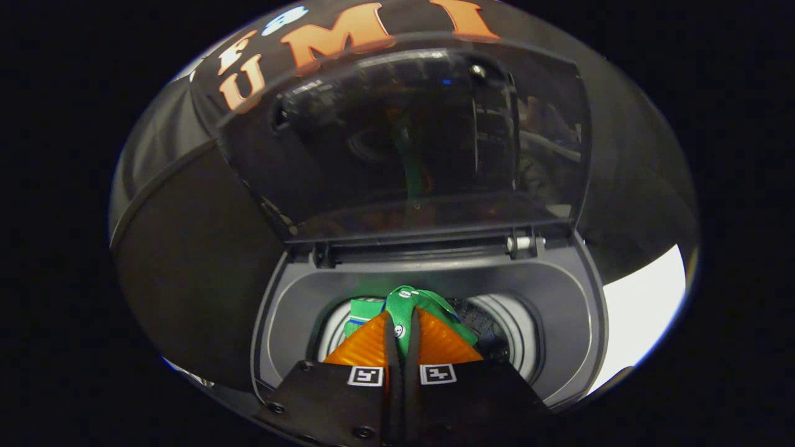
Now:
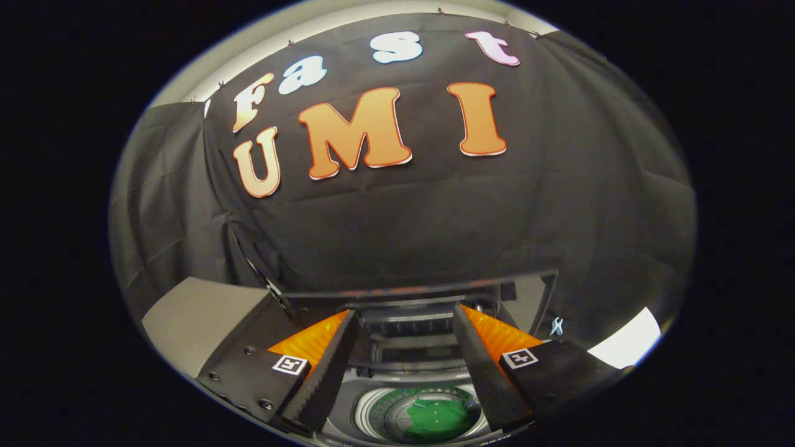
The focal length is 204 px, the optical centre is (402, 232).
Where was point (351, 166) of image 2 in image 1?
[334, 59]
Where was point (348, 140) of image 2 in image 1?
[330, 41]
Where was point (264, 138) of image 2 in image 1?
[249, 65]
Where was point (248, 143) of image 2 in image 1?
[233, 75]
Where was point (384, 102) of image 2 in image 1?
[366, 10]
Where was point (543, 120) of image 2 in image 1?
out of view
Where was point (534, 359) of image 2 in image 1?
on the gripper
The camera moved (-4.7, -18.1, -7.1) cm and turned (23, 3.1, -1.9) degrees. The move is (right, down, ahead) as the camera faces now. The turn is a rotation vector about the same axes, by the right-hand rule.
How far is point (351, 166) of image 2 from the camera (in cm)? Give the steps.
In image 1: (334, 59)
Lens distortion: too large to triangulate
Depth ≈ 64.0 cm
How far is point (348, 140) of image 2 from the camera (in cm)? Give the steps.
In image 1: (330, 41)
Lens distortion: too large to triangulate
Depth ≈ 60.4 cm
